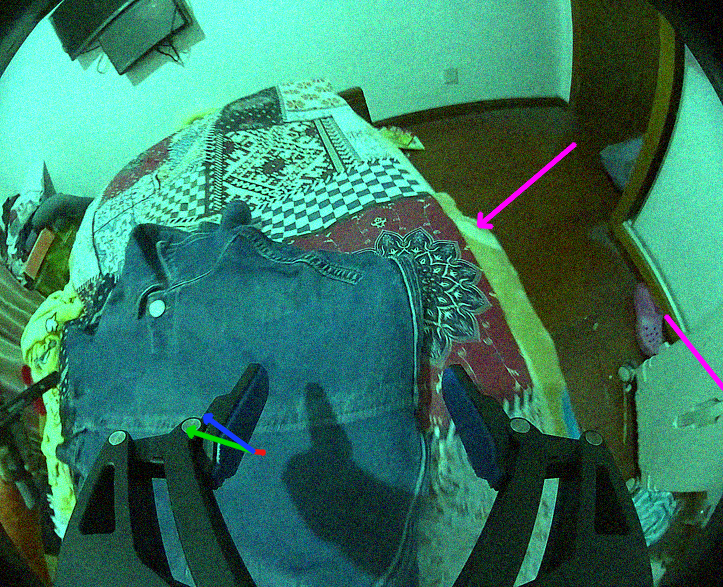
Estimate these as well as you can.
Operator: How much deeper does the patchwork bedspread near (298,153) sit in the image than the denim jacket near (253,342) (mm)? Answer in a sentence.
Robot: It's 191 mm deeper.
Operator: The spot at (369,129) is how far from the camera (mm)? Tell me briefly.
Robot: Roughly 404 mm.
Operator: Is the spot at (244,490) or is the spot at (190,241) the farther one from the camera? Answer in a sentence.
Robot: The spot at (190,241) is more distant.
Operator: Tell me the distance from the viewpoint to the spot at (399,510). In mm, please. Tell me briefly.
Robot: Looks like 116 mm.
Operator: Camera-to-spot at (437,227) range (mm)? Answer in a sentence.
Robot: It's roughly 236 mm from the lens.
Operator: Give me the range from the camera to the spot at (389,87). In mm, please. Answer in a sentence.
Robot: It's roughly 1075 mm from the lens.
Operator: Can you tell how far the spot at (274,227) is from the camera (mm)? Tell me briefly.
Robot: Depth: 310 mm.
